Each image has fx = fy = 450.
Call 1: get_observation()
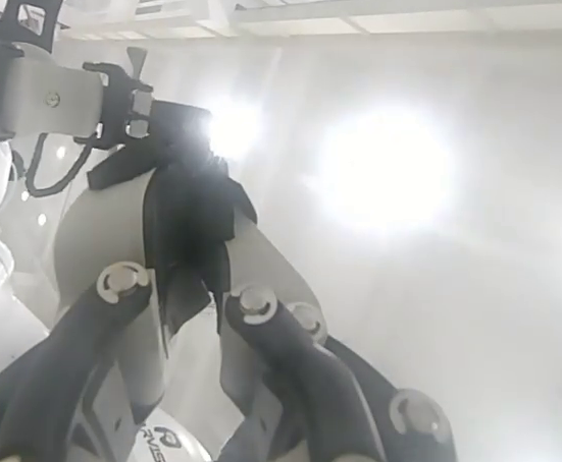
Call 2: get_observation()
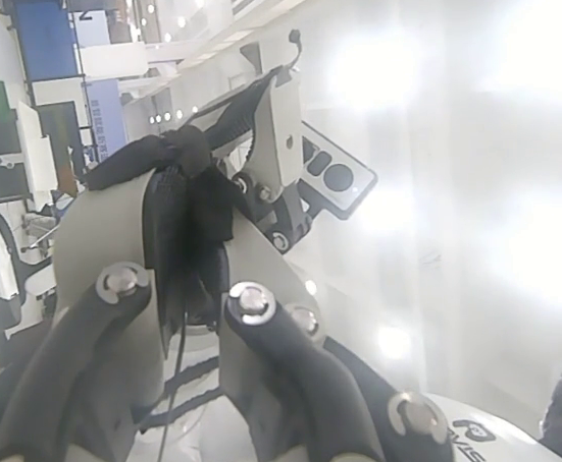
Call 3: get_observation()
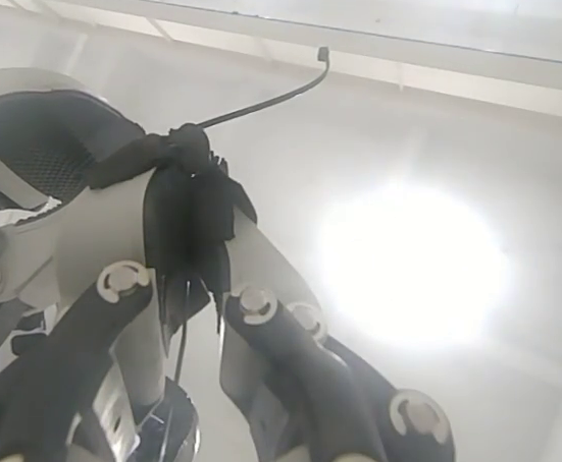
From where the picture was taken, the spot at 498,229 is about 2.38 meters away.
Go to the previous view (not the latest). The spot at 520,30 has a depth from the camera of 4.91 meters.
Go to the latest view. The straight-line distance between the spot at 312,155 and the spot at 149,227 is 2.69 meters.
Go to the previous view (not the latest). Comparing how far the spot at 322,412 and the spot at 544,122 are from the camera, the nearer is the spot at 322,412.
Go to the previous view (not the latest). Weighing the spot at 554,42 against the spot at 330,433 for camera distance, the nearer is the spot at 330,433.
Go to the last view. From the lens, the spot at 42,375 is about 0.08 meters away.
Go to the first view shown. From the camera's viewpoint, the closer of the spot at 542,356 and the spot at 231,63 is the spot at 542,356.
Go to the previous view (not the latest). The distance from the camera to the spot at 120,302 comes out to 0.09 meters.
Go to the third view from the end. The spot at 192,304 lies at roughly 0.14 meters from the camera.
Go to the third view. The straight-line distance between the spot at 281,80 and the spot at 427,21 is 0.81 meters.
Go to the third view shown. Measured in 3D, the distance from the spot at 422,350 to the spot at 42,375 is 2.45 meters.
